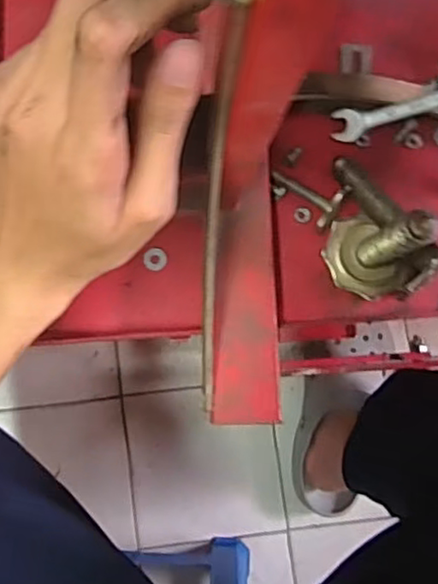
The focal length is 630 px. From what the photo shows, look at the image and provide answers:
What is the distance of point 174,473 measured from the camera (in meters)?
0.872

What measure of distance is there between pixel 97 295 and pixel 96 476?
0.540 metres

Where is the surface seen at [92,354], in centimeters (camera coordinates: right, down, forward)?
(-18.0, 8.7, 88.4)

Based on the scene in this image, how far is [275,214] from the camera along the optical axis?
16.39 inches

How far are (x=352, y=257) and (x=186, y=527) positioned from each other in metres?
0.581

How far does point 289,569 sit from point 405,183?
62.7cm

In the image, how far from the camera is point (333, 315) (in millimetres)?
416

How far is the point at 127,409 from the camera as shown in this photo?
882mm

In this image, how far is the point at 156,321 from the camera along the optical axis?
40.7cm

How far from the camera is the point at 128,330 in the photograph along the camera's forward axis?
0.405m

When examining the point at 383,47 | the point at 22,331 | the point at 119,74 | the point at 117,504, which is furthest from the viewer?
the point at 117,504

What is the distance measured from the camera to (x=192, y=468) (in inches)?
34.43

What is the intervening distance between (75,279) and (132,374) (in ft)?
2.109

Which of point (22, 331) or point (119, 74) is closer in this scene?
point (119, 74)

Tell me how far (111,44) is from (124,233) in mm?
78

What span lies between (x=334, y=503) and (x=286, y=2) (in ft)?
2.572

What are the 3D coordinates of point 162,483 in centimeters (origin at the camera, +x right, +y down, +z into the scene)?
(-8.1, 25.9, 87.2)

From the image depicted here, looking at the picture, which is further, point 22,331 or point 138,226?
point 22,331

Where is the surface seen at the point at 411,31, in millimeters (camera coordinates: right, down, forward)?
(129, -178, 438)

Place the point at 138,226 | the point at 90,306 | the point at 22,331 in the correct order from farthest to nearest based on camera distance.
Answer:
1. the point at 90,306
2. the point at 22,331
3. the point at 138,226

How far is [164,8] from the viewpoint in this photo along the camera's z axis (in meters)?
0.171

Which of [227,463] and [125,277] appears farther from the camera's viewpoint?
[227,463]

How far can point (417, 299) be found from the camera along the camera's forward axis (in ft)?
1.371
